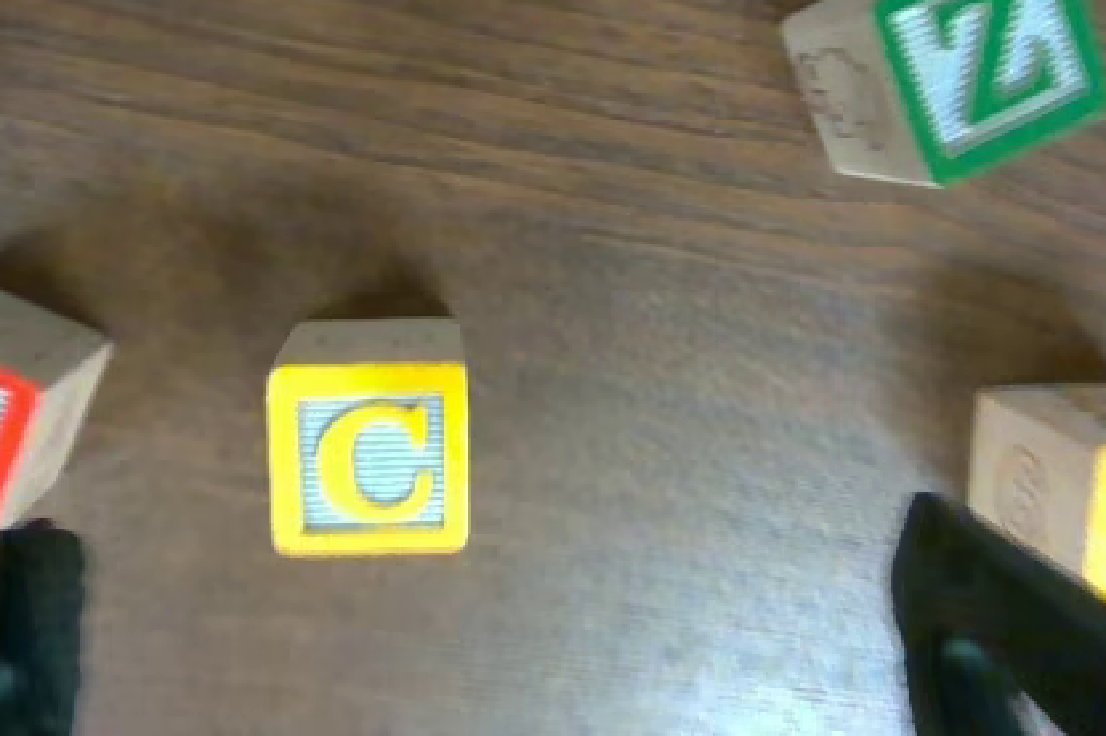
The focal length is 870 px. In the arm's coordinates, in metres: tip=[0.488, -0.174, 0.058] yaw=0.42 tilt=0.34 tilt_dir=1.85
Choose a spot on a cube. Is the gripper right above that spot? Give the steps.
Cube: pixel (947, 62)
Spot straight below the gripper: (442, 451)
Offset right in the picture ~ 0.074 m
Offset up in the picture ~ 0.059 m
Picture right, in the arm's axes = (cos(yaw), sin(yaw)) = (cos(0.42), sin(0.42)) = (0.913, 0.408)
Picture up, in the arm's axes = (-sin(yaw), cos(yaw)) = (-0.408, 0.913)
Move = offset right * picture right + offset up * picture up = 0.074 * (0.913, 0.408) + 0.059 * (-0.408, 0.913) = (0.043, 0.084) m
Goal = tip + move = (0.488, -0.174) + (0.043, 0.084) = (0.531, -0.090) m
Distance to move = sqrt(0.043**2 + 0.084**2) = 0.094 m
Lined up (within 0.02 m)? 0.094 >= 0.02, so no
